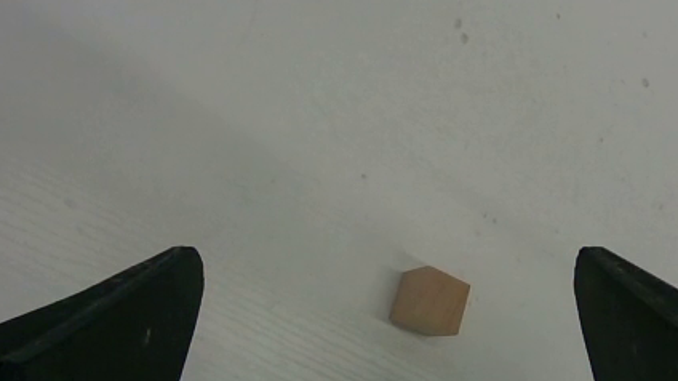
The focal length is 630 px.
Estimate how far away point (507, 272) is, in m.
0.410
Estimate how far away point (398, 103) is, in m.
0.401
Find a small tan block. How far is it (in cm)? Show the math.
Location: (429, 300)
Edges: (395, 291), (465, 314)
Span in the image = √((465 - 395)² + (314 - 291)²) = 74 px
Real span ≈ 4.3 cm
Distance = focal length × real span / span in the image = 630 × 4.3 / 74 = 36.6 cm
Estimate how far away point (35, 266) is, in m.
0.282
